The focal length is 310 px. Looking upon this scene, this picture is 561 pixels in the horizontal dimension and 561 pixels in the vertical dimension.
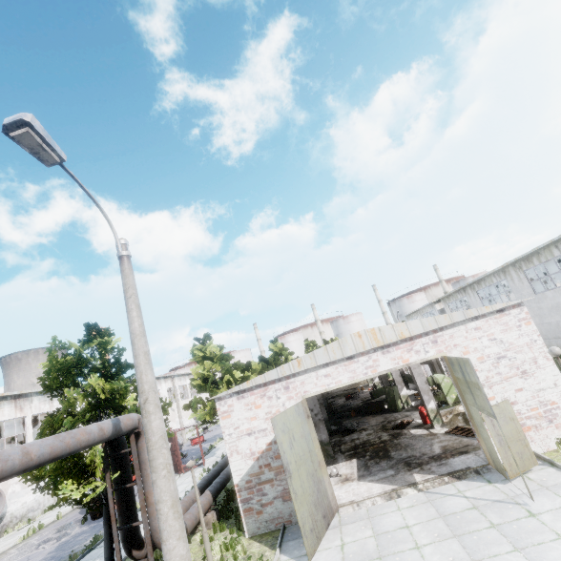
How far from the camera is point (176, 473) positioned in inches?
968

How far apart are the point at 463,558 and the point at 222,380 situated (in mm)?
21106

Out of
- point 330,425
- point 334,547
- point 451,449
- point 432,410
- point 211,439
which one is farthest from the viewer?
point 211,439

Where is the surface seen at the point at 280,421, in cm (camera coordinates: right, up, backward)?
(2, -455, -972)

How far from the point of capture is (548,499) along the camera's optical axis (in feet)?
26.0

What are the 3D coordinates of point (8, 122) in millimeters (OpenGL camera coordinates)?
(-4314, 2485, -4946)

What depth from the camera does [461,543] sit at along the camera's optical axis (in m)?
7.38

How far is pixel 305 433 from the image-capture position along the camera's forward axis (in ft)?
35.3

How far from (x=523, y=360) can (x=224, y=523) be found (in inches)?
517

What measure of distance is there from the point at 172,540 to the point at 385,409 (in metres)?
20.8

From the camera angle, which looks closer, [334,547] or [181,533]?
[181,533]

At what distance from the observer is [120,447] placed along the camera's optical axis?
10426 mm

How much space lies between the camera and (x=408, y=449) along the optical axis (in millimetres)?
14007

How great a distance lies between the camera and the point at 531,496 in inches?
309

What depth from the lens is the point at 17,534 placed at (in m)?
21.3

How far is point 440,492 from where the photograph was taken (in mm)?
9861

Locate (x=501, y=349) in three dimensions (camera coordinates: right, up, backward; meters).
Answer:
(8.26, -2.62, -11.25)

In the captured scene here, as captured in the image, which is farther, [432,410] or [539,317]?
[539,317]

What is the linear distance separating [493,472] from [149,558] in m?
11.3

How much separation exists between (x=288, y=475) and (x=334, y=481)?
556 centimetres

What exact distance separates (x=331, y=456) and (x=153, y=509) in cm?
950

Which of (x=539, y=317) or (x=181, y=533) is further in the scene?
(x=539, y=317)

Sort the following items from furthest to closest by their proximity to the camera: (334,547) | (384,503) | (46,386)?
(46,386) > (384,503) > (334,547)
